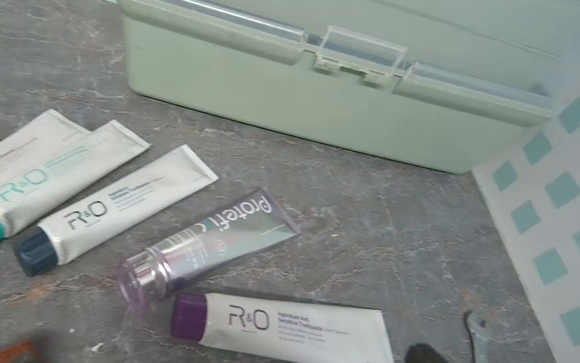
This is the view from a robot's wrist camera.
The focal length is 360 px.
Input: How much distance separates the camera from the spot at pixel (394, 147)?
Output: 43.2 cm
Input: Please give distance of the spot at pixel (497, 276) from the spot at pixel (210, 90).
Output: 34.3 cm
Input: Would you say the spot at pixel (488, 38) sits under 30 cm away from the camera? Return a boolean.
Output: False
